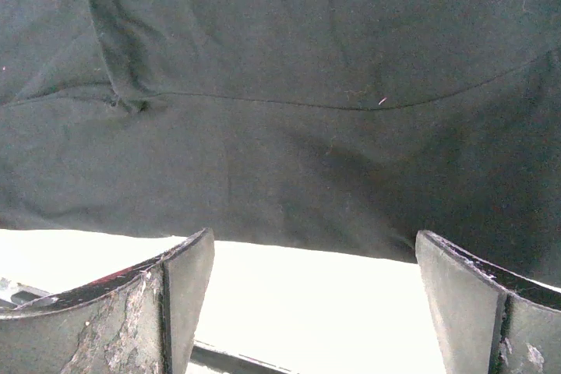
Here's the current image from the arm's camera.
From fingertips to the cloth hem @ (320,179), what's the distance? 0.04 m
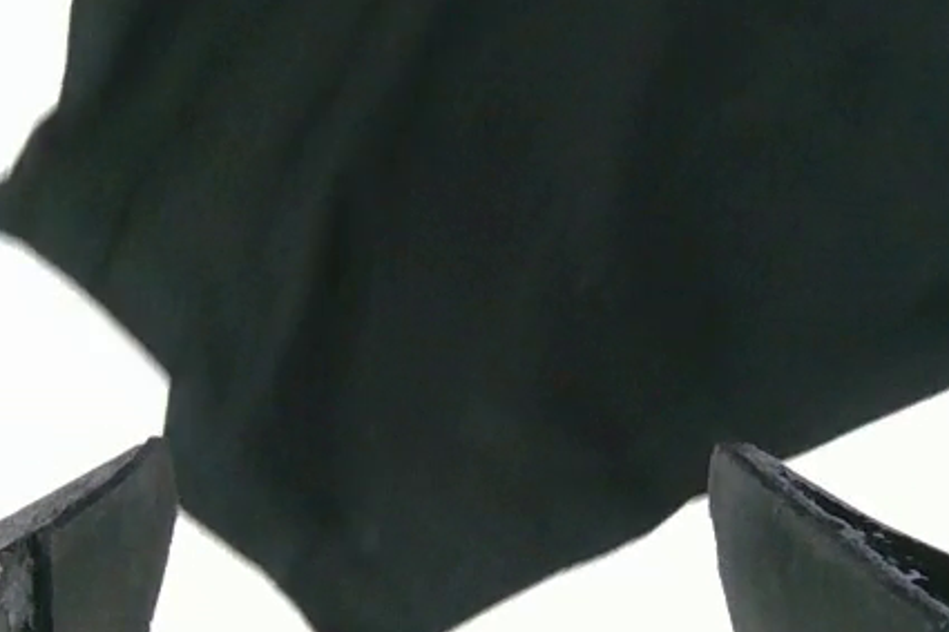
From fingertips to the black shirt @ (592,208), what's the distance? 0.08 m
